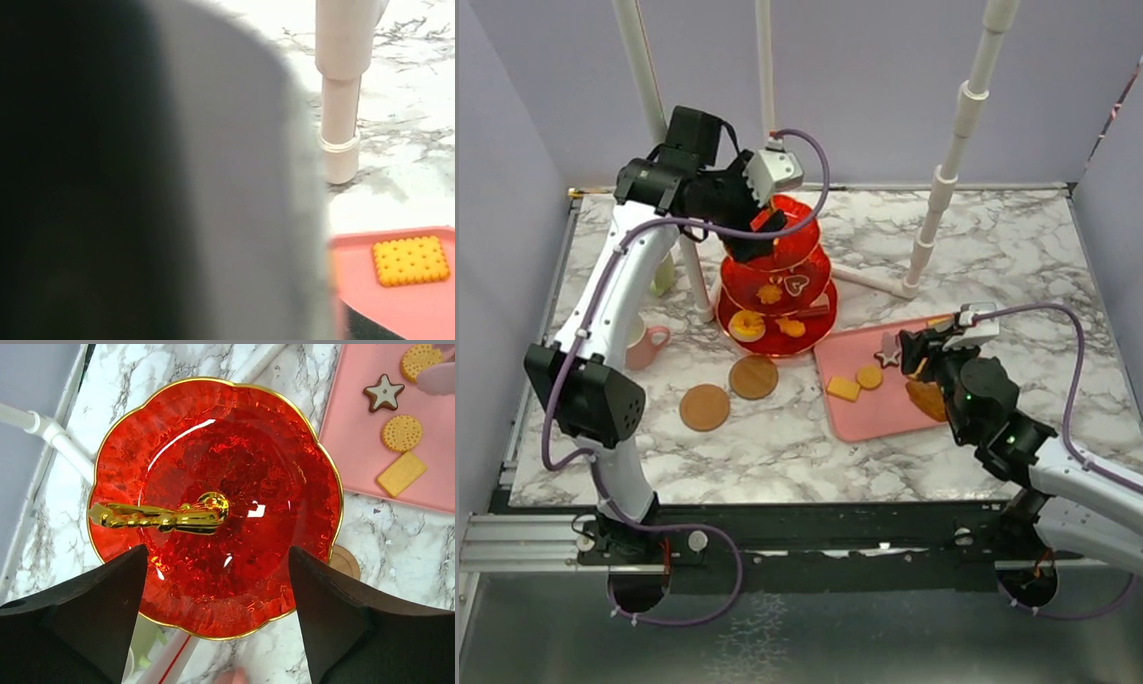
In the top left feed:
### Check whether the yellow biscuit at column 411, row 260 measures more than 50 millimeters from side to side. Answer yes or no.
No

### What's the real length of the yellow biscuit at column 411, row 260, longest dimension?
48 millimeters

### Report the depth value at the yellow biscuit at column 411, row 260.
316 millimeters

